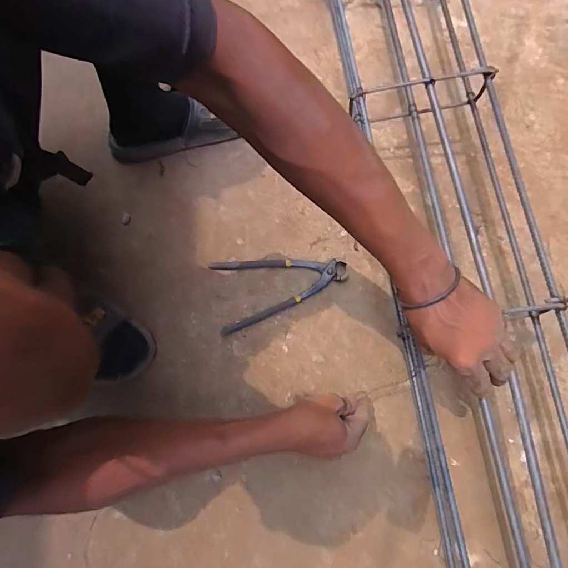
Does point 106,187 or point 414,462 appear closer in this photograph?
point 414,462

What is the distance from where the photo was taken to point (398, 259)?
0.324 metres

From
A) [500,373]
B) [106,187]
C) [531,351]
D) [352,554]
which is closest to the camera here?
[500,373]

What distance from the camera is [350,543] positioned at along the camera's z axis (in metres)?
0.528

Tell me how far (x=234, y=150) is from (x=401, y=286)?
17.06 inches

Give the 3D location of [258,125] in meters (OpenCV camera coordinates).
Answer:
(-0.018, -0.111, 0.270)

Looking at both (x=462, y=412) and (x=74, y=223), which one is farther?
(x=74, y=223)

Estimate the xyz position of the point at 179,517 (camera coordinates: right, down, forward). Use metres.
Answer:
(-0.146, 0.324, 0.536)

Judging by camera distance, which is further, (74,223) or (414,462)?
(74,223)

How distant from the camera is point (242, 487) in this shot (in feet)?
1.780

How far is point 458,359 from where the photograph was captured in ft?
1.118

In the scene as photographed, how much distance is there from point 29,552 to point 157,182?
0.566 metres

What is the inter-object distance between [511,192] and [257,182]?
0.416 m

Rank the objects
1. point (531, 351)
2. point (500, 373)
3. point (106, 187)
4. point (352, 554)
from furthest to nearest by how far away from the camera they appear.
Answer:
point (106, 187) > point (531, 351) > point (352, 554) > point (500, 373)

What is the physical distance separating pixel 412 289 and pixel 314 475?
1.142ft

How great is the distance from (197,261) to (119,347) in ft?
0.570

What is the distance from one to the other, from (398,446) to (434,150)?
47.8 centimetres

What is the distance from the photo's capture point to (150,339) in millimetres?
578

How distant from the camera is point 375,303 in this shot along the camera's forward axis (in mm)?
602

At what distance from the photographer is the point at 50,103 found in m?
0.688

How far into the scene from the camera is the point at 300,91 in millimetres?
251

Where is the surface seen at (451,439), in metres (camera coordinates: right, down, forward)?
(0.238, 0.221, 0.549)

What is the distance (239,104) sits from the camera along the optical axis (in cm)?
26.1
